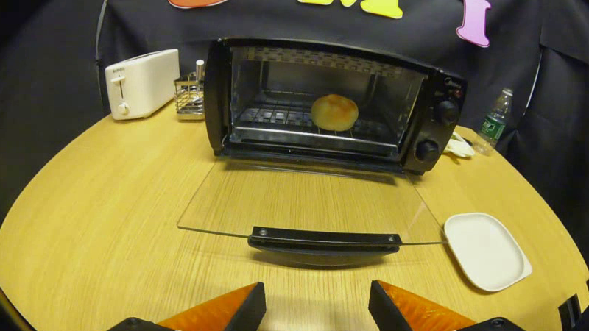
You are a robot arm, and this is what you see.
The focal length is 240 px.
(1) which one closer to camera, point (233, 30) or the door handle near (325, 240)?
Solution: the door handle near (325, 240)
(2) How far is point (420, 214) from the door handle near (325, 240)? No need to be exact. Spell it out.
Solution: six inches
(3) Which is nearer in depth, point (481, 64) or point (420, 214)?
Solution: point (420, 214)
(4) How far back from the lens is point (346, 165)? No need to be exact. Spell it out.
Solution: twelve inches
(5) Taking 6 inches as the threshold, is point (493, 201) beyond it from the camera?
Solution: yep
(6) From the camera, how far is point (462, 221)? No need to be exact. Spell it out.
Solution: nine inches
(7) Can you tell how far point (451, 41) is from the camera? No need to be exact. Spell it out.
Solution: twenty-two inches
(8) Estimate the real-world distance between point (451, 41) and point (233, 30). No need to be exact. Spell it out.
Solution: twenty-seven inches
